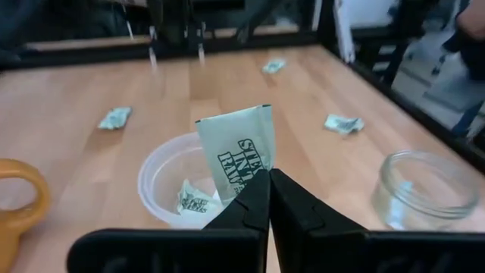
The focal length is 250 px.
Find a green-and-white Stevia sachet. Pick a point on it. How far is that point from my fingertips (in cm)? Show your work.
Where the fingertips would meet: at (267, 181), depth ~ 11.0 cm
Green-and-white Stevia sachet: at (241, 152), depth ~ 11.0 cm
Ahead = object depth - fingertip depth = 11.0 - 11.0 = 0.0 cm
Right of the fingertips ~ -1.2 cm
Down from the fingertips ~ -1.3 cm
Straight-line distance = sqrt(ahead**2 + right**2 + down**2) = sqrt(0.0**2 + (-1.2)**2 + (-1.3)**2) = 1.8 cm
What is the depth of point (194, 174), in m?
0.267
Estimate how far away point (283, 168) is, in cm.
29.5
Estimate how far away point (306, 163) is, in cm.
30.1
